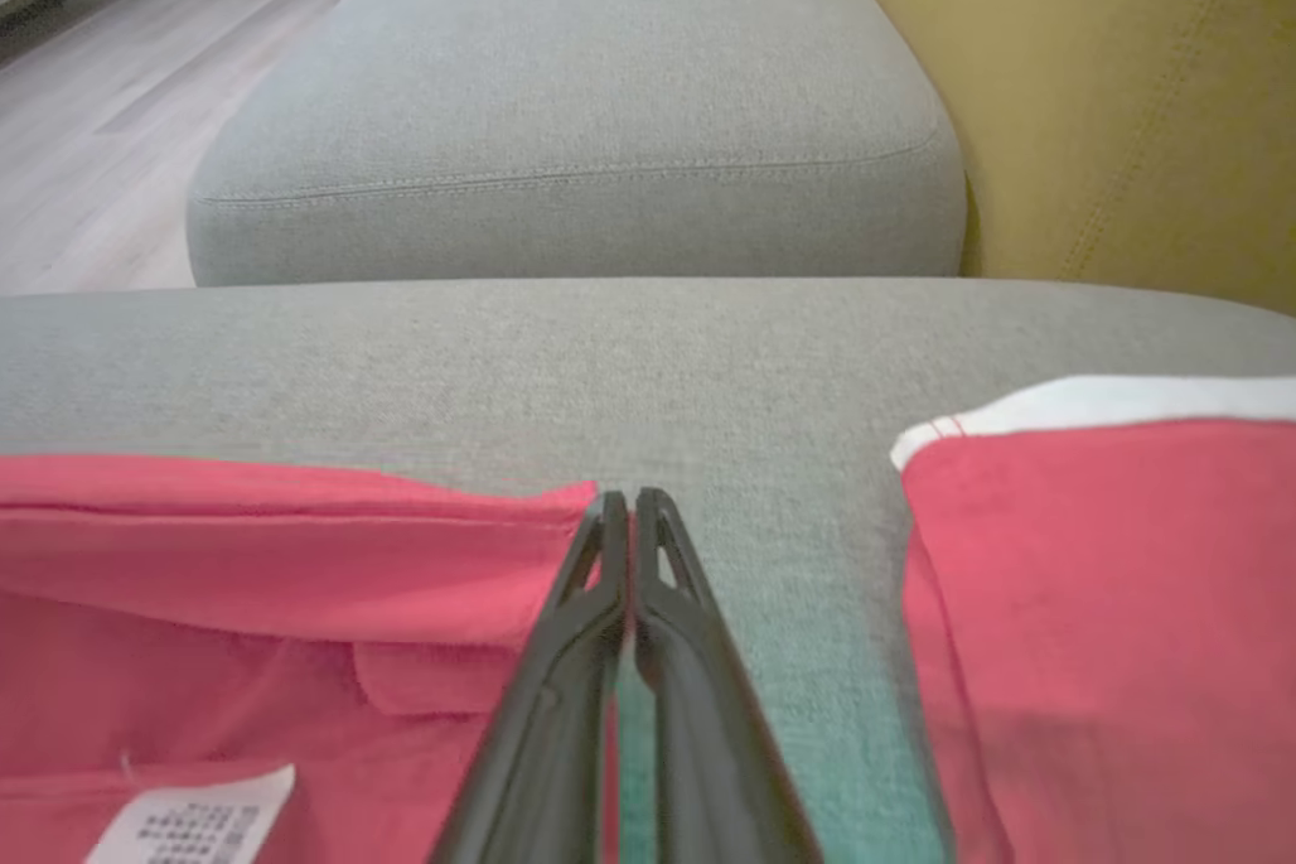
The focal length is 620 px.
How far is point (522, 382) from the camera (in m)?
0.209
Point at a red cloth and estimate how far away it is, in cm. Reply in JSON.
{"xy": [216, 651], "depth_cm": 13.2}
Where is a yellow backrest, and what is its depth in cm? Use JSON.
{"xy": [1185, 92], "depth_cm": 27.4}
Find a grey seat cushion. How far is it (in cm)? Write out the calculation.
Position in the image: (541, 115)
Endpoints: (229, 121), (941, 111)
Span in the image = sqrt((941 - 229)^2 + (121 - 111)^2) = 712 px
True span: about 49.4 cm
Depth = focal length * true span / span in the image = 620 * 49.4 / 712 = 43.0 cm
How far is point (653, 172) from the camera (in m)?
0.377
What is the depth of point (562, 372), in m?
0.211
